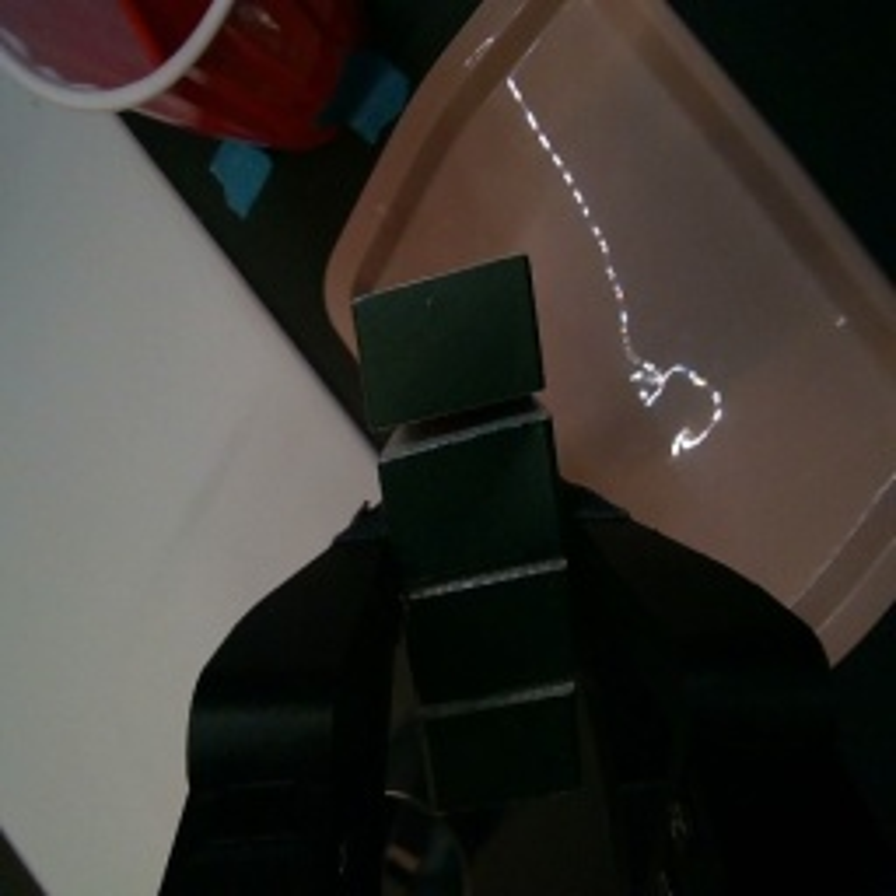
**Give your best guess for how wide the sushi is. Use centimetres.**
3.3

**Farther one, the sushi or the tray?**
tray

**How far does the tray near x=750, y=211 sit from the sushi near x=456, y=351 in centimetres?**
16.4

